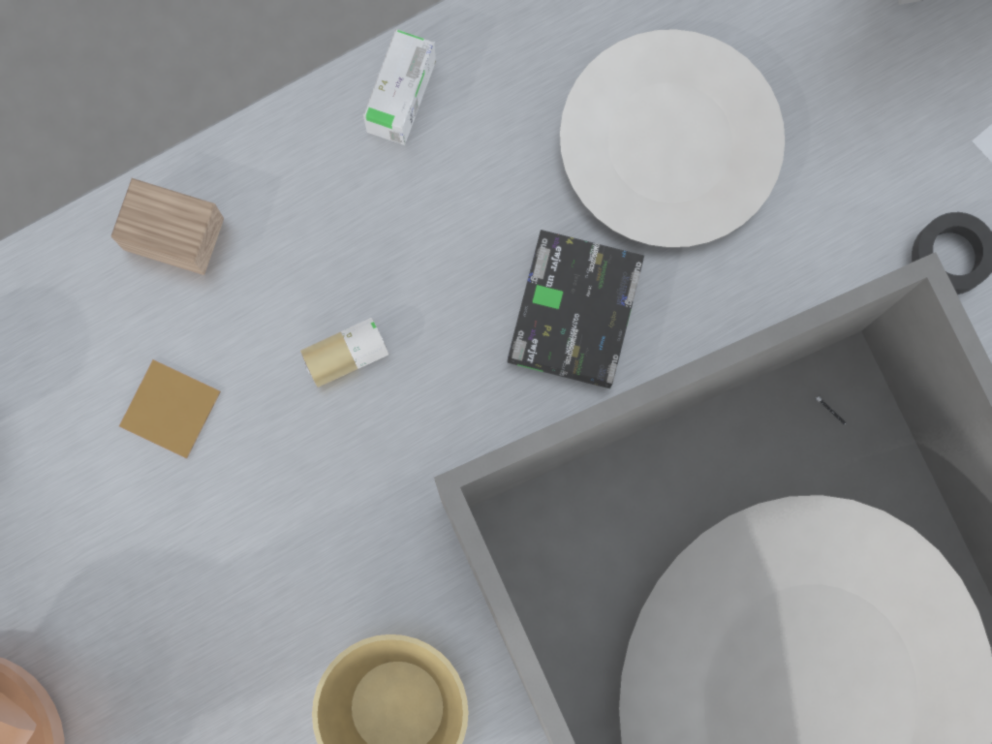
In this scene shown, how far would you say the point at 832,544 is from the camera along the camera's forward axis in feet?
3.290

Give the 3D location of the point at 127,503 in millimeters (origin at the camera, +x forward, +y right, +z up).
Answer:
(1092, -232, -83)

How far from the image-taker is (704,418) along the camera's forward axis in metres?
1.100

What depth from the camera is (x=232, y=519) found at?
3.580ft

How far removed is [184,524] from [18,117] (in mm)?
1155

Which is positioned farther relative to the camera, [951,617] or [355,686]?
[355,686]

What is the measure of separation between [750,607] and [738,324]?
0.189m

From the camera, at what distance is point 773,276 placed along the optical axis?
111.7 cm

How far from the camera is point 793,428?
3.607ft

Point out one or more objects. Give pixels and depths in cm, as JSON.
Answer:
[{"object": "cup", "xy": [389, 696], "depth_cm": 107.1}, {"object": "battery", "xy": [344, 352], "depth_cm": 108.2}]

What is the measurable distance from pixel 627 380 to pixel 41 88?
1238 millimetres

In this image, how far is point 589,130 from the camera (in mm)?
1120

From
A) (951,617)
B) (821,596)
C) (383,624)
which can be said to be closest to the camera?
(951,617)

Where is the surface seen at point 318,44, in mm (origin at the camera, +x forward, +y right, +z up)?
(2119, -217, 401)

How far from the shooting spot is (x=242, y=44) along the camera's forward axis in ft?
6.951

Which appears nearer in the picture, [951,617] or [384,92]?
[951,617]

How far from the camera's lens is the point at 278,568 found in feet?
3.565

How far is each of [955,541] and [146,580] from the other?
50.8cm
